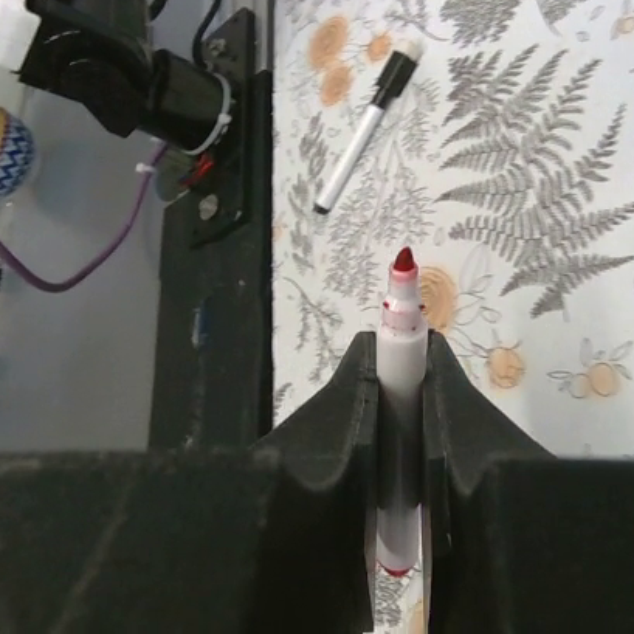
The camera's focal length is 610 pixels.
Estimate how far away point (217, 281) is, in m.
0.428
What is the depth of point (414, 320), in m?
0.109
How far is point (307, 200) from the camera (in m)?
0.382
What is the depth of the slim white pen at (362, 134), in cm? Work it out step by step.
Real span ≈ 11.4 cm
Opposite edges: (320, 212), (413, 42)
Span in the image = √((413 - 320)² + (212 - 42)²) = 194 px
Distance = focal length × real span / span in the image = 610 × 11.4 / 194 = 35.8 cm
